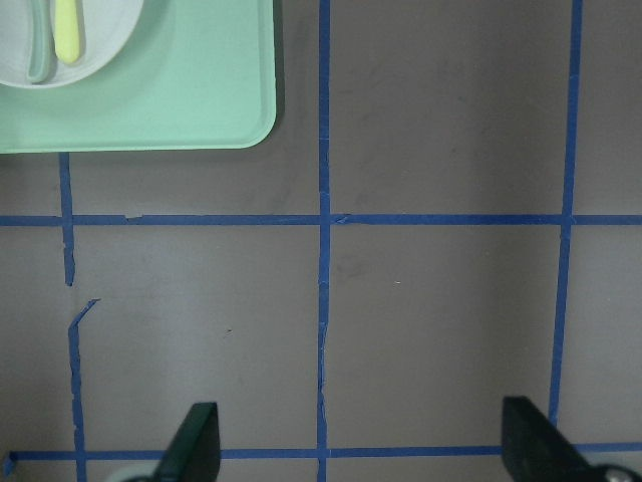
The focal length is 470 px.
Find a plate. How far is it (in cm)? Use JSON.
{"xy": [107, 20], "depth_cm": 41.6}
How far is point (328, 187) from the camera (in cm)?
44.5
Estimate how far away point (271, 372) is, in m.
0.467
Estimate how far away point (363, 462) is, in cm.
48.2
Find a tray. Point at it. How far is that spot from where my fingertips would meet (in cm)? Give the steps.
Where the fingertips would meet: at (357, 410), depth ≈ 16.0 cm
Tray: at (191, 82), depth ≈ 42.7 cm
Forward = object depth - fingertip depth = 42.7 - 16.0 = 26.7 cm
Right of the fingertips ≈ -13.2 cm
Down from the fingertips ≈ -20.4 cm
Distance = √(forward² + right² + down²) = √(26.7² + (-13.2)² + (-20.4)²) = 36.1 cm
